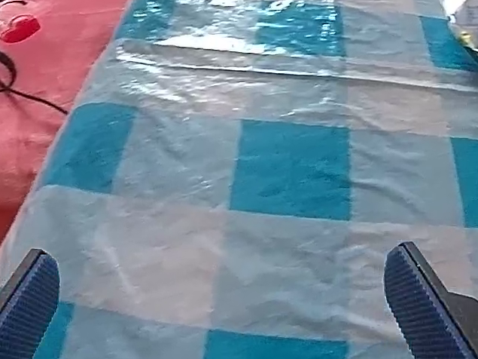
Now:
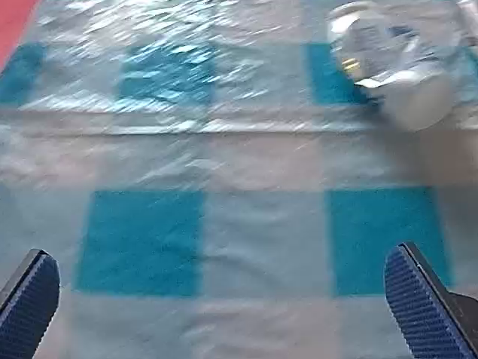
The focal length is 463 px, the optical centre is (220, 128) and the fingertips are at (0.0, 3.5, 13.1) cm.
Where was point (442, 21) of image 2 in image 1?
out of view
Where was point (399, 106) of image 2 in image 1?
out of view
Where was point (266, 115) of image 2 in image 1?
[395, 70]
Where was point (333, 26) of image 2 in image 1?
[443, 3]
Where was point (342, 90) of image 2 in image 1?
[455, 58]
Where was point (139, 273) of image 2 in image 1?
[294, 195]
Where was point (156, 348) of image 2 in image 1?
[314, 264]
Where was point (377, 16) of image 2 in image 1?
out of view
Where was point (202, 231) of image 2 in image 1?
[349, 162]
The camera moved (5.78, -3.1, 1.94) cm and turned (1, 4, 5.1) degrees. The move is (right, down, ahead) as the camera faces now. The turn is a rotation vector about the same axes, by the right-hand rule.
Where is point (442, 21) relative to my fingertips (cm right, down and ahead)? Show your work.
Same point in image 1: out of view, so can't triangulate
Depth by eye: about 30.3 cm
Right of the camera: about 16.1 cm
Down from the camera: about -7.8 cm
Offset = (right, down, depth) - fingertips = (16.1, -7.8, 30.3) - (0.0, 3.5, 13.1) = (16.1, -11.3, 17.2) cm
Between the fingers? no
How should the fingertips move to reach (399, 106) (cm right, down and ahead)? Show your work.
Same point in image 1: out of view, so can't triangulate
Depth by eye: about 22.6 cm
Right of the camera: about 9.2 cm
Down from the camera: about -1.1 cm
Offset = (right, down, depth) - fingertips = (9.2, -1.1, 22.6) - (0.0, 3.5, 13.1) = (9.2, -4.6, 9.5) cm
Between the fingers? no
